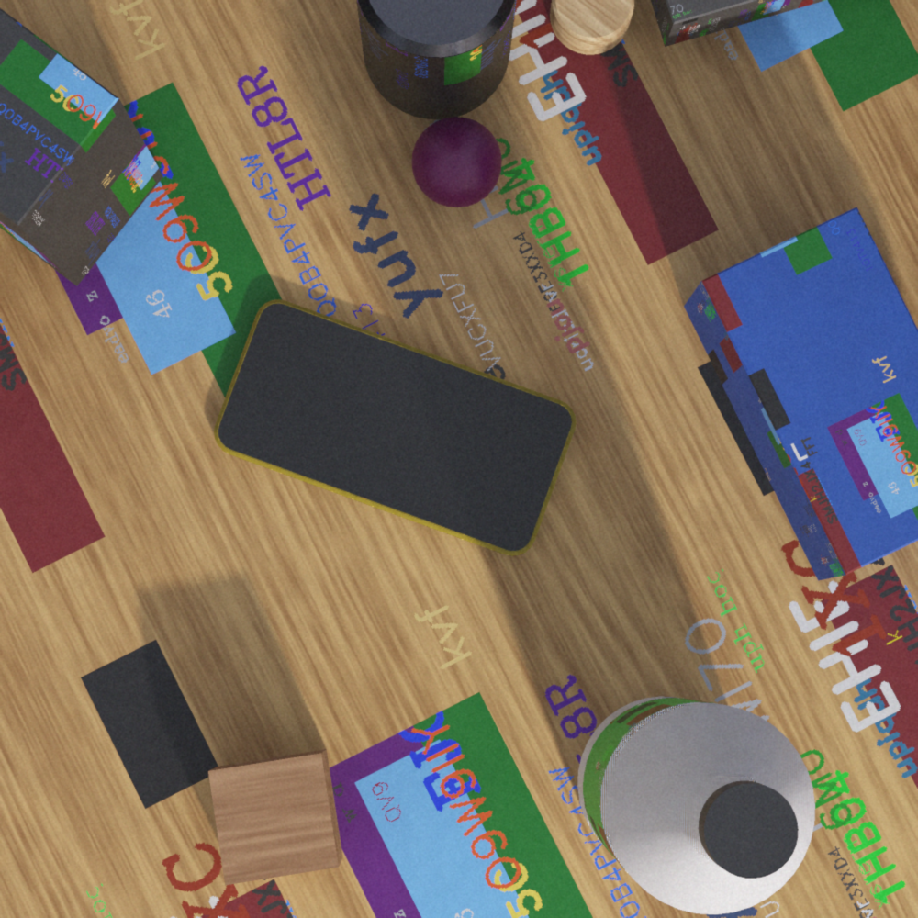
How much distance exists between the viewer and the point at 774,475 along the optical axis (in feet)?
3.498

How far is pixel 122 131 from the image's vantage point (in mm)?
980

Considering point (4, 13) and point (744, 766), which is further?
point (4, 13)

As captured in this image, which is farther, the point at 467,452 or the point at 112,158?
the point at 467,452

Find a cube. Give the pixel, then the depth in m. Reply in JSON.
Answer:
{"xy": [275, 817], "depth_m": 1.024}

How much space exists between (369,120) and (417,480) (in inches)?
6.47

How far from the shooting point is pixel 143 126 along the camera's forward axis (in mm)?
1097

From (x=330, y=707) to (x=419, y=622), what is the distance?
0.176ft

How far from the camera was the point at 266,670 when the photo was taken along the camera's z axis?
1.077m

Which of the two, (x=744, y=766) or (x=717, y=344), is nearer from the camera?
(x=744, y=766)

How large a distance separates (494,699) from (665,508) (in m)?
0.113

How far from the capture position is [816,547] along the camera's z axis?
3.432 feet

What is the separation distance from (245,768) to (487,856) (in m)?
0.120

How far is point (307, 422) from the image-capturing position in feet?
3.537

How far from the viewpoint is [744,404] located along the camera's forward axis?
1057 millimetres

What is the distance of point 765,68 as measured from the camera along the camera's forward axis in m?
1.101

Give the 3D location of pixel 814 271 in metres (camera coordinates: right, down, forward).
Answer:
(0.148, -0.078, 1.017)

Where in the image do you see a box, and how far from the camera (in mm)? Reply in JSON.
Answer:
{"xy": [822, 386], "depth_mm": 1013}

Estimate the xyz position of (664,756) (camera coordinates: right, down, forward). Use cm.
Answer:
(7.3, 10.6, 86.7)
